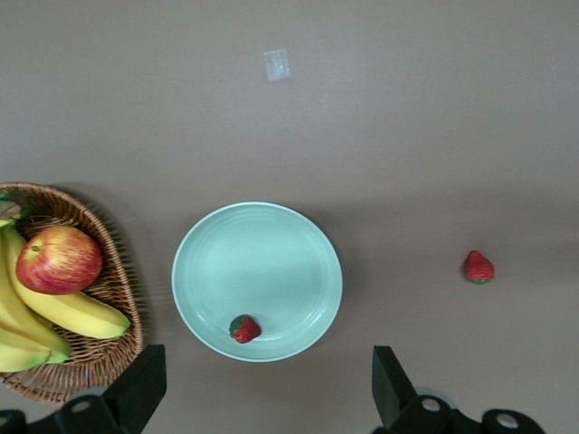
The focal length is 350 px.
**Turn this picture through a full turn: is the apple then on the right or left of it?**
Left.

**If this photo were placed immediately to the left of another photo, would the apple be closer to the join than to this photo's outer edge?**
No.

